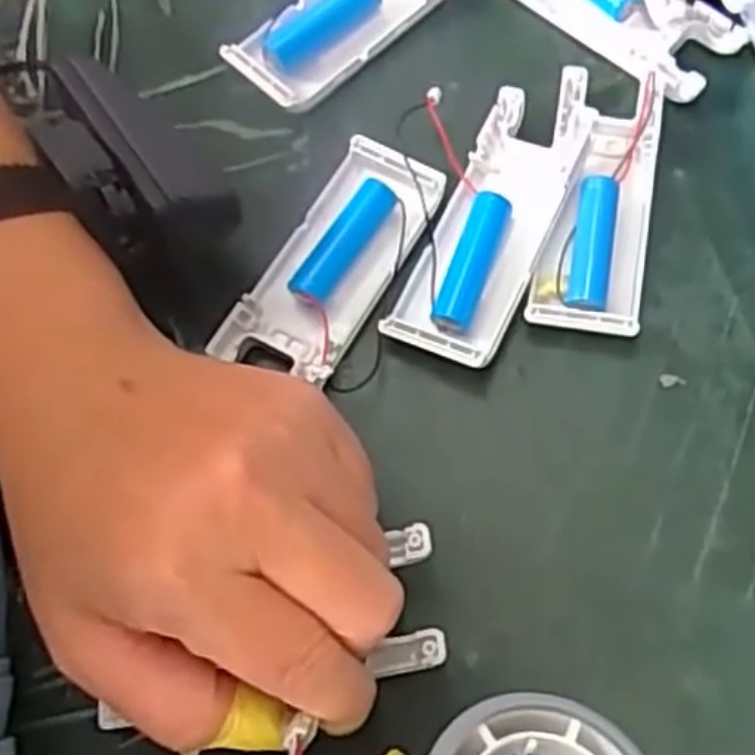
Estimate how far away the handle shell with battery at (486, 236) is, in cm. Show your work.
Edge pixels: (579, 66), (429, 353)
True size ~ 11.6 cm
Apparent size = sqrt((579 - 429)**2 + (353 - 66)**2) = 324 px
Focal length ~ 960 px
Depth = focal length * true size / apparent size = 960 * 11.6 / 324 = 34.4 cm
